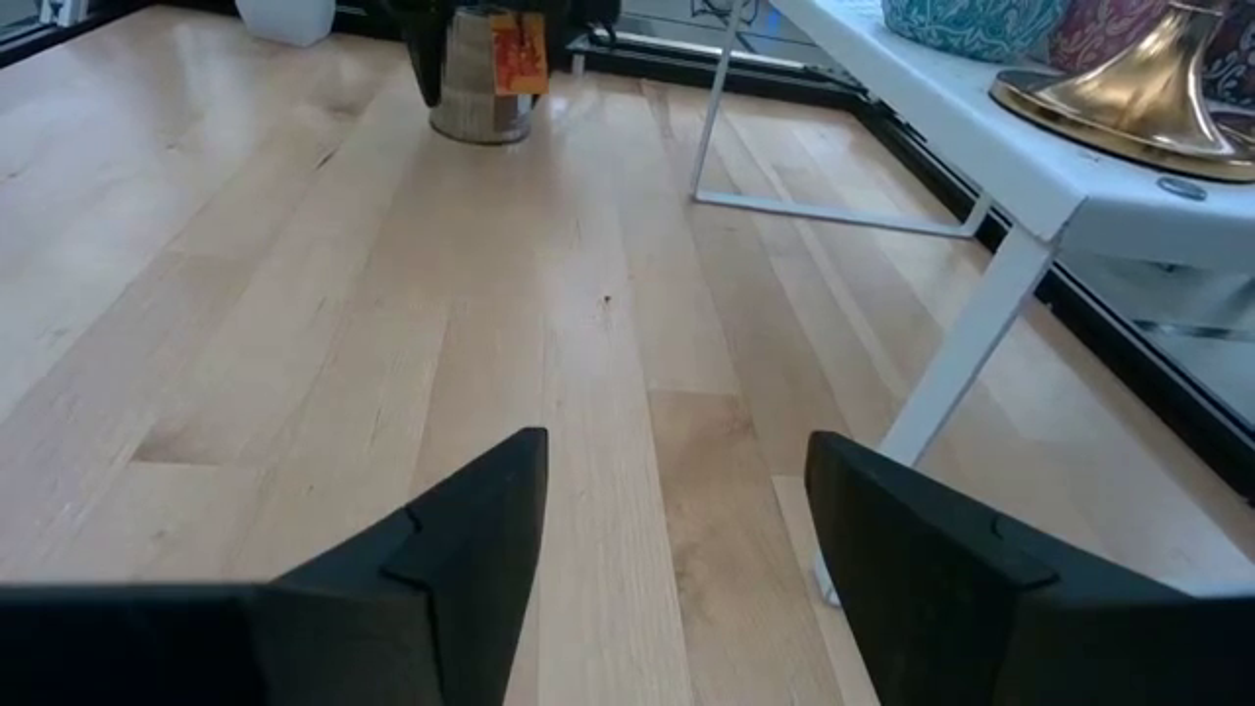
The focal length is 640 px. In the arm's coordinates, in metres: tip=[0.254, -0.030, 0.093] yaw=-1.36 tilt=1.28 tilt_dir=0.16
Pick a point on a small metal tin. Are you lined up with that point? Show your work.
Small metal tin: at (481, 89)
Spot straight below the gripper: below the image
Gap right in the image ≈ -0.105 m
Gap up in the image ≈ 0.394 m
Image right, in the arm's axes = (cos(yaw), sin(yaw)) = (cos(-1.36), sin(-1.36)) = (0.209, -0.978)
Image up, in the arm's axes = (-sin(yaw), cos(yaw)) = (0.978, 0.209)
Move = gap right × image right + gap up × image up = -0.105 × (0.209, -0.978) + 0.394 × (0.978, 0.209) = (0.363, 0.185) m
Goal = tip + move = (0.254, -0.030) + (0.363, 0.185) = (0.617, 0.155) m
Length of the move = √(0.363² + 0.185²) = 0.407 m
Lined up (within 0.02 m)? 0.407 ≥ 0.02, so no
